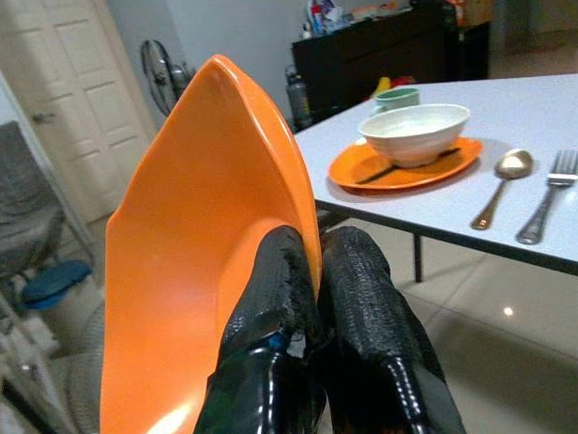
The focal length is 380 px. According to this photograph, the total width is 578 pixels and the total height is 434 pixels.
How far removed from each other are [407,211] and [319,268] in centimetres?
41.5

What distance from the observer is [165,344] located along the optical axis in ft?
0.650

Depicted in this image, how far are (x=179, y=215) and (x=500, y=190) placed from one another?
1.339ft

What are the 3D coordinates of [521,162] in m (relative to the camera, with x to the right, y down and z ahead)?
(0.290, -0.067, 0.475)

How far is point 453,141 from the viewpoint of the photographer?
535 millimetres

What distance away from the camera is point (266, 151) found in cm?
9.8

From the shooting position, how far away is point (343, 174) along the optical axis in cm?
60.6

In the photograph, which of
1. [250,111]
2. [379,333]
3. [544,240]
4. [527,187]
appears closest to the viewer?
[379,333]

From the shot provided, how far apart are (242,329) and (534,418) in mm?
1090

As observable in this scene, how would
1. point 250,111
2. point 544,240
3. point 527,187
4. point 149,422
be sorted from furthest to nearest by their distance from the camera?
point 527,187 → point 544,240 → point 149,422 → point 250,111

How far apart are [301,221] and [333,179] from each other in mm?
501

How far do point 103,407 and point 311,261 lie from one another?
0.170 metres

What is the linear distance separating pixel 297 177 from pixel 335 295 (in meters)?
0.031

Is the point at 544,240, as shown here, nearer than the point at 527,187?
Yes

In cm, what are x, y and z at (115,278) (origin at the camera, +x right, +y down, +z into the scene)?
(-9.5, 3.4, 20.9)

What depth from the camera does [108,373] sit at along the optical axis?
197 mm

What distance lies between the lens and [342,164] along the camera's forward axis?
0.630 meters

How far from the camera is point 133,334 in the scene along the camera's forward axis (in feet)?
0.666

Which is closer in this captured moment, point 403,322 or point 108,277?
point 403,322

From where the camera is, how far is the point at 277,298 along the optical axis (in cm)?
6.4

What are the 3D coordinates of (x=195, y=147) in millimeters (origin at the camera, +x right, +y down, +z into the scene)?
(-39, -29, 157)

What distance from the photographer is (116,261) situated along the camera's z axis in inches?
8.25

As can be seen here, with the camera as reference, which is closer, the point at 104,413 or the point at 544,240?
the point at 104,413
